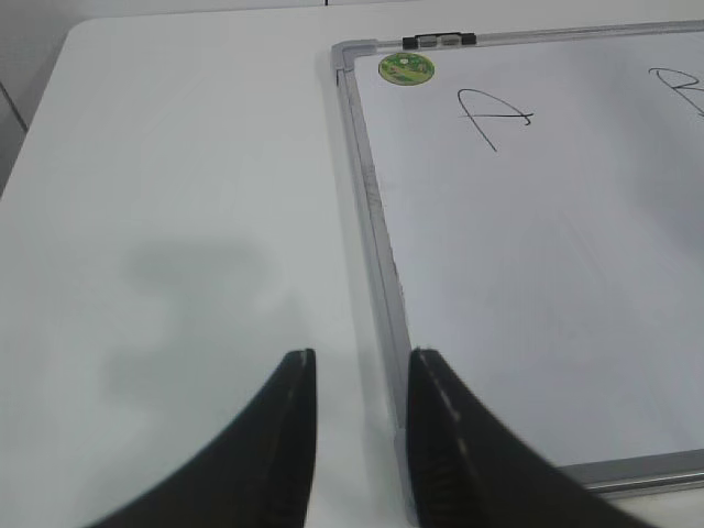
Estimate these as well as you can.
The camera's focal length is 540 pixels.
Q1. Find the depth of the spot at pixel (513,276). (Unit: centimetres)
A1. About 39.6cm

Q2. Estimate how far from the lens the spot at pixel (332,289) is. (Unit: centimetres)
A2. About 39.5cm

Q3. So how far away from us is the spot at pixel (44,127) in this picture, in centimetres?
A3. About 51.4cm

